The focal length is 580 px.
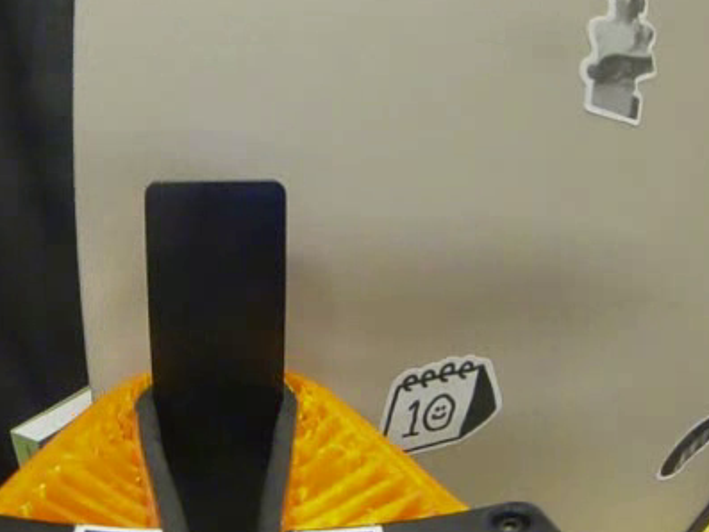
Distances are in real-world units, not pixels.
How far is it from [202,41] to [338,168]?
2.31 inches

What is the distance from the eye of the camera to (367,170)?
174 mm

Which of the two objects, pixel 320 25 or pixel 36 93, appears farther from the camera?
pixel 36 93

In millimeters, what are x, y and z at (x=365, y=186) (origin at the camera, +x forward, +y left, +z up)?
(175, -3, 27)

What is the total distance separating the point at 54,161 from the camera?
74.4cm

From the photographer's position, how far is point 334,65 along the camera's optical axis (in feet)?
0.537

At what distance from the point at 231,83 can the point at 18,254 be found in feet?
2.515

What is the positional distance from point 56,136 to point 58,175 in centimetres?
6.6

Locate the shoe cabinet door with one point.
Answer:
(450,186)

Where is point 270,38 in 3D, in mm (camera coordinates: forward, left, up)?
(156, 23, 75)

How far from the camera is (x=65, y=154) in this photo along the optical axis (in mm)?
742

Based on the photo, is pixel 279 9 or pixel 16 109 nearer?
pixel 279 9

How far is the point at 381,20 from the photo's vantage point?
164mm

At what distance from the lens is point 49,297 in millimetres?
781

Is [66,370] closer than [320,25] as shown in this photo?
No

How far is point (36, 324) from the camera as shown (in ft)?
2.588

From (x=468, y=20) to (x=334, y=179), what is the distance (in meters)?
0.074

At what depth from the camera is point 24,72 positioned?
28.62 inches
